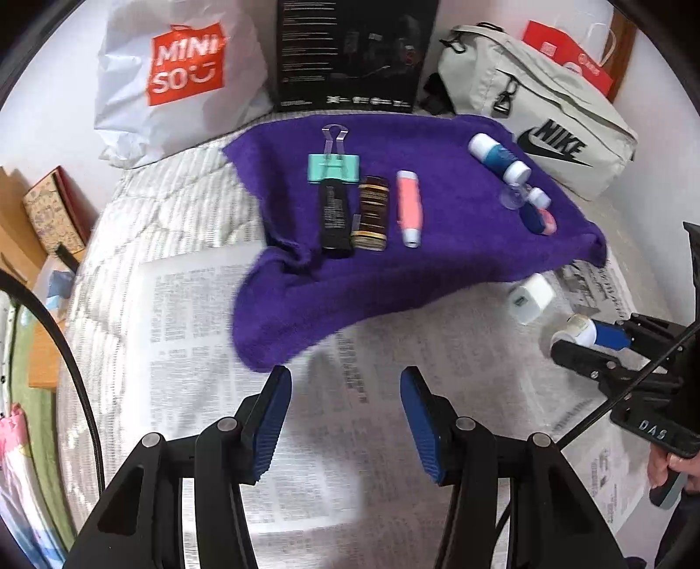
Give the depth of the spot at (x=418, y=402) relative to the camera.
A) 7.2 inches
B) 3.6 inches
B
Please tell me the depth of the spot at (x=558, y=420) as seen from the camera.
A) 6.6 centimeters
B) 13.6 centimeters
B
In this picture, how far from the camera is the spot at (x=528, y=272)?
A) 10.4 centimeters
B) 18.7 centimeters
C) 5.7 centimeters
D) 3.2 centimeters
B
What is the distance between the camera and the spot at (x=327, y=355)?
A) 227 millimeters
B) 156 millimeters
B
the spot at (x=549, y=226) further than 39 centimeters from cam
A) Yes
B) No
B
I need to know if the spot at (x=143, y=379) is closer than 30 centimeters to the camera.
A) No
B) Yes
B
